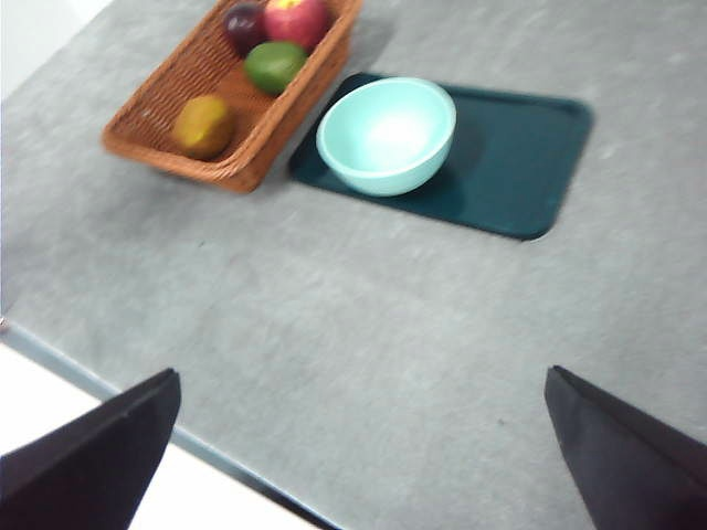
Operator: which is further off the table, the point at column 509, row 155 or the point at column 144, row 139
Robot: The point at column 144, row 139
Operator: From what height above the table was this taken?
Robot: 35.9 centimeters
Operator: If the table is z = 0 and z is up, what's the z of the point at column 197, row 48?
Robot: 5.2 centimeters
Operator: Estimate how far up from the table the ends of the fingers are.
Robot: 24.2 centimeters
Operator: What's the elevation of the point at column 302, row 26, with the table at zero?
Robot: 6.2 centimeters
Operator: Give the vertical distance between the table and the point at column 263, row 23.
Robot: 6.1 centimeters
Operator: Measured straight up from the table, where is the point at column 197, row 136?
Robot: 4.8 centimeters
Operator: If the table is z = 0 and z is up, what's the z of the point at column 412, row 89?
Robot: 5.2 centimeters
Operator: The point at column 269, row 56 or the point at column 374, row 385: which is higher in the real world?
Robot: The point at column 269, row 56
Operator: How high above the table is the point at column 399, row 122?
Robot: 2.4 centimeters
